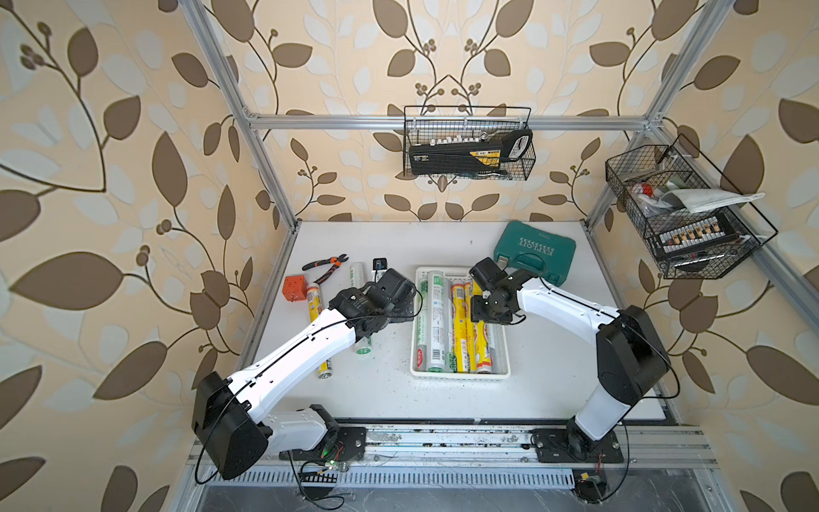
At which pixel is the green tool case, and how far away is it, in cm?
(521, 246), 109.1 cm
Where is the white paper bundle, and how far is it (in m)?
(696, 200), 0.644 m
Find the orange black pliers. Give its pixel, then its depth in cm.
(337, 261), 109.5 cm
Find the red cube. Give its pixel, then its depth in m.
(294, 288), 0.982 m
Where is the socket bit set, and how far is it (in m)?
(710, 231), 0.669 m
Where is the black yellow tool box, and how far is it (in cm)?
(487, 152), 82.3 cm
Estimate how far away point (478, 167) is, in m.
0.873
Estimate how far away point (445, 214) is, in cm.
124.1
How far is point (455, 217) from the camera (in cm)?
126.3
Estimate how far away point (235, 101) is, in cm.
87.7
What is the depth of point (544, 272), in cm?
101.6
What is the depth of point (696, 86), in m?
0.799
